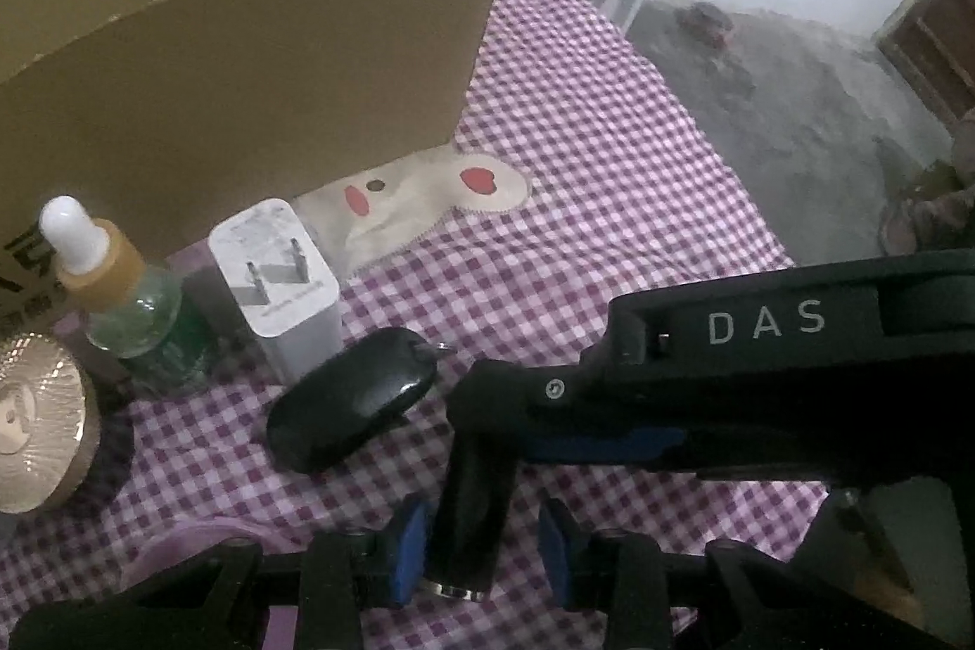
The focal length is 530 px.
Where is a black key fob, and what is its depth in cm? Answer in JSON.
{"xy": [356, 394], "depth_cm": 16.6}
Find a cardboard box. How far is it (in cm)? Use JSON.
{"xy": [176, 76], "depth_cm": 10.8}
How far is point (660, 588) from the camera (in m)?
0.079
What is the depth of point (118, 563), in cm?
14.2
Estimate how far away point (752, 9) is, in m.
1.280
